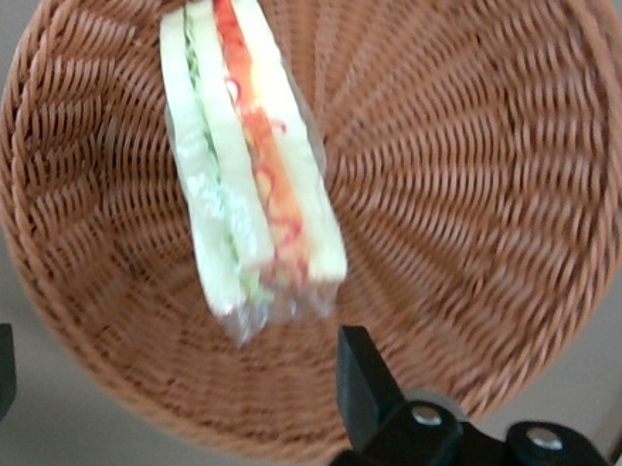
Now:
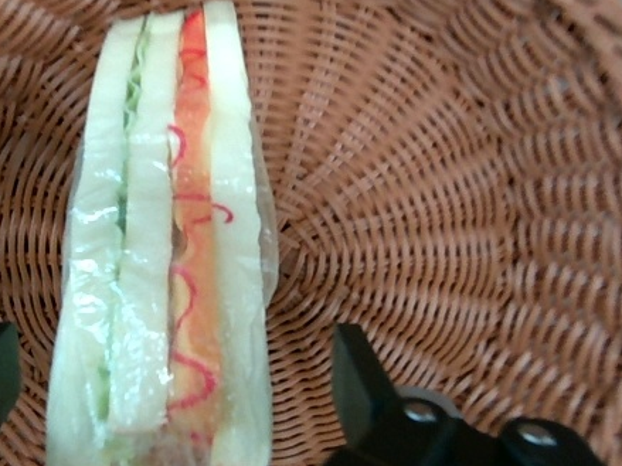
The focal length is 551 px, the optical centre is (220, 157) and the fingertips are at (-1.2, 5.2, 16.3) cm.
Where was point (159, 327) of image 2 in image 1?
[256, 203]
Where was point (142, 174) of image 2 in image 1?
[216, 115]
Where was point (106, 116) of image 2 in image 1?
[179, 83]
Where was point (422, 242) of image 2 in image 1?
[434, 130]
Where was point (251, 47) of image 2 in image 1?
[268, 10]
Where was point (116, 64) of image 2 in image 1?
[174, 46]
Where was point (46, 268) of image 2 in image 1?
[150, 216]
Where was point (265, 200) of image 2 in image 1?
[305, 112]
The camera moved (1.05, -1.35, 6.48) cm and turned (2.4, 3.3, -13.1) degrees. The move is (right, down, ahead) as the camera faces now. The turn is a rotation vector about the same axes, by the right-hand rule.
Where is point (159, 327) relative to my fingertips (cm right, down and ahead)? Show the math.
In image 1: (256, 203)
Lens distortion: small
Corrected for the turn = (256, 203) rotated by (-2.4, -3.3, 13.1) degrees = (211, 229)
Disparity in y = 229 − 327 = -98 px
Pixels from centre = 229 − 157 = 72 px
Depth = (focal length × move down − pixels from centre × move ahead) / disparity = (551 × (-1.35) − 72 × 6.48) / (-98) = (-743.85 − 466.56) / (-98) = -1210.41 / (-98) = 12.4 cm
Right of the camera = (x − centre x) × depth / focal length = (159 − 220) × 12.4 / 551 = -1.4 cm
Down from the camera = (y − centre y) × depth / focal length = (327 − 157) × 12.4 / 551 = 3.8 cm
From the fingertips = (right, down, depth) − fingertips = (-1.4, 3.8, 12.4) − (-1.2, 5.2, 16.3) = (-0.2, -1.4, -3.9) cm
Between the fingers? no
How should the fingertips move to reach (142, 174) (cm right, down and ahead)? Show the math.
In image 1: (216, 115)
Lens distortion: small
Corrected for the turn = (216, 115) rotated by (-2.4, -3.3, 13.1) degrees = (192, 134)
Disparity in x = 192 − 142 = 50 px
Pixels from centre = 192 − 220 = -28 px
Depth = (focal length × move right − pixels from centre × move ahead) / disparity = (551 × 1.05 − (-28) × 6.48) / 50 = (578.55 − (-181.44)) / 50 = 759.99 / 50 = 15.2 cm
Right of the camera = (x − centre x) × depth / focal length = (142 − 220) × 15.2 / 551 = -2.2 cm
Down from the camera = (y − centre y) × depth / focal length = (174 − 157) × 15.2 / 551 = 0.5 cm
From the fingertips = (right, down, depth) − fingertips = (-2.2, 0.5, 15.2) − (-1.2, 5.2, 16.3) = (-1.0, -4.7, -1.1) cm
Between the fingers? no
